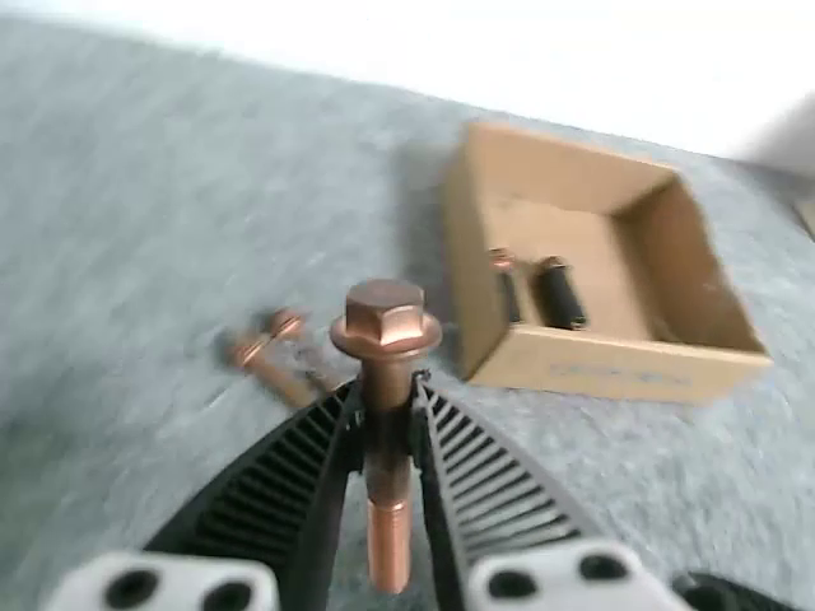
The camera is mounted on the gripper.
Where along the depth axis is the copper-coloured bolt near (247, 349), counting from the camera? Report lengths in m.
0.254 m
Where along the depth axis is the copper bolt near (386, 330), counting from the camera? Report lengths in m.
0.108 m
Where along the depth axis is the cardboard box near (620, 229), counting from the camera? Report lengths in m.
0.417 m
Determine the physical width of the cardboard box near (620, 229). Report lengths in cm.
16.3 cm
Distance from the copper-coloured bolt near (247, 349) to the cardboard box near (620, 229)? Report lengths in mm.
288 mm
